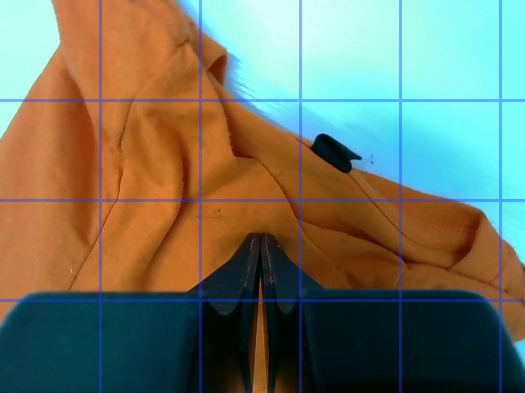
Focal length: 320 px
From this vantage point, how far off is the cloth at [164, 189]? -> 13.2 centimetres
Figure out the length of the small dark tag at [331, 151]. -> 1.9 centimetres
